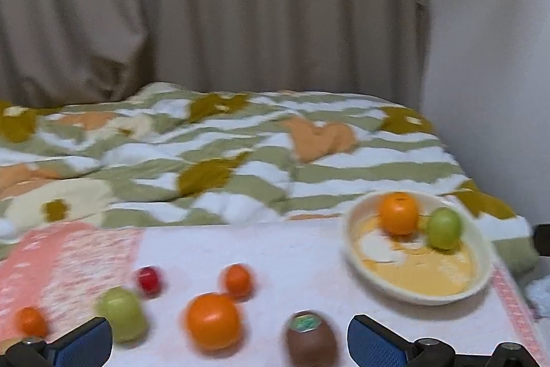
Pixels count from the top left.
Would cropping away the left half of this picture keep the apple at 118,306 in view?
no
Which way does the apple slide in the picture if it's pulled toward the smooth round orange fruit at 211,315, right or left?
right
